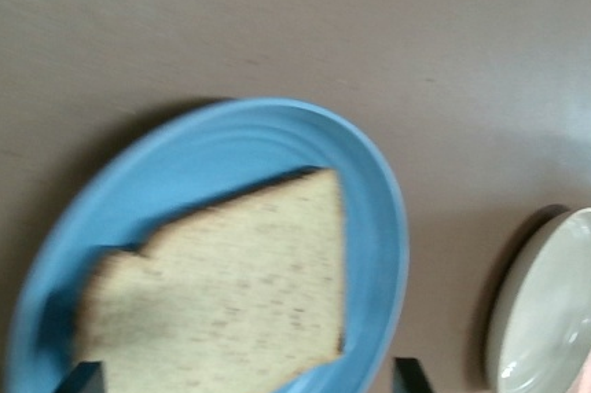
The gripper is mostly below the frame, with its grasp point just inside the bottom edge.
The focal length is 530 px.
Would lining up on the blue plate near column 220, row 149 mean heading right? No
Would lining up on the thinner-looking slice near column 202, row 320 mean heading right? No
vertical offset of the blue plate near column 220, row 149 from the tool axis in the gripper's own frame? 67 mm up
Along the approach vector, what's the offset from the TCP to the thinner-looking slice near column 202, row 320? 65 mm
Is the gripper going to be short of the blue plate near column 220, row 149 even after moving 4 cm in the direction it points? Yes
